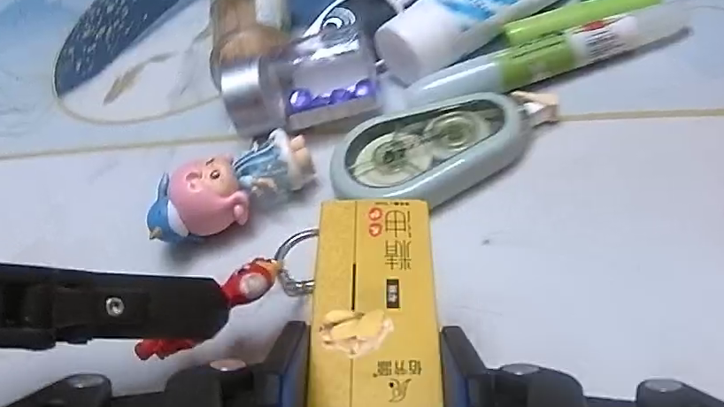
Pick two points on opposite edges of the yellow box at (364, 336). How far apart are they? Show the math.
Physical span ≈ 2.7 cm
Edge pixels: (311, 334), (438, 339)
Span in pixels = √((438 − 311)² + (339 − 334)²) = 127 px
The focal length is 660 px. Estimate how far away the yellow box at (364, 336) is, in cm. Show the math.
Depth = focal length × physical span / span in pixels = 660 × 2.7 / 127 = 14.0 cm
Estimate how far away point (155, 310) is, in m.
0.171
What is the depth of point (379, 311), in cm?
14.3
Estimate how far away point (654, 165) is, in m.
0.250
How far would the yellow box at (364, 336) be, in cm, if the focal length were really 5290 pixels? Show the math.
Depth = focal length × physical span / span in pixels = 5290 × 2.7 / 127 = 112.5 cm
